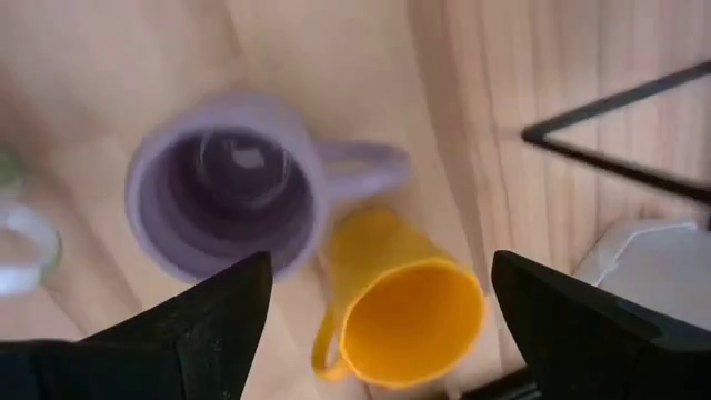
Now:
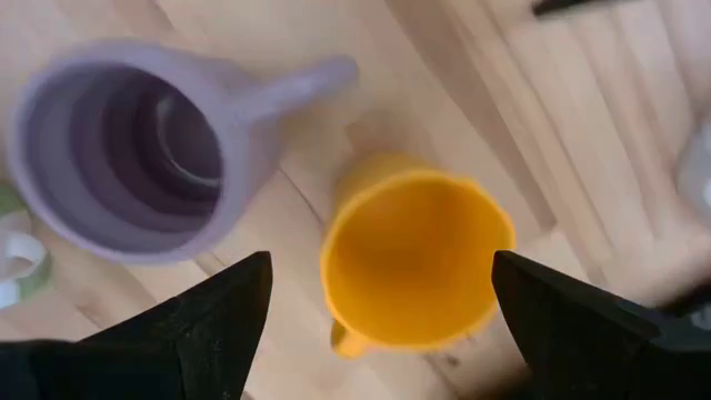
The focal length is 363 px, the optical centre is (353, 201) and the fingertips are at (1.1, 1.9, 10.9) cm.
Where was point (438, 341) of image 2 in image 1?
[410, 381]
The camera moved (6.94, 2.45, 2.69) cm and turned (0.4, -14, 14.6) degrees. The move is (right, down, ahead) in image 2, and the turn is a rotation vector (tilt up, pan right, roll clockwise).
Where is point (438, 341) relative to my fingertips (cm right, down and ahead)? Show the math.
Match in image 1: (410, 381)
Lens distortion: small
With the camera's turn undone = (410, 381) rotated by (-0.4, 14, -14.6) degrees = (556, 366)
Disparity in x = 556 - 438 = 118 px
Pixels from centre = 556 - 353 = 203 px
Depth = (focal length * move right - pixels from centre * move ahead) / disparity = (363 * 6.94 - 203 * 2.69) / 118 = (2519.22 - 546.07) / 118 = 1973.15 / 118 = 16.7 cm
Right of the camera = (x - centre x) * depth / focal length = (438 - 353) * 16.7 / 363 = 3.9 cm
Down from the camera = (y - centre y) * depth / focal length = (341 - 201) * 16.7 / 363 = 6.4 cm
Offset = (right, down, depth) - fingertips = (3.9, 6.4, 16.7) - (1.1, 1.9, 10.9) = (2.8, 4.5, 5.8) cm
Between the fingers? no
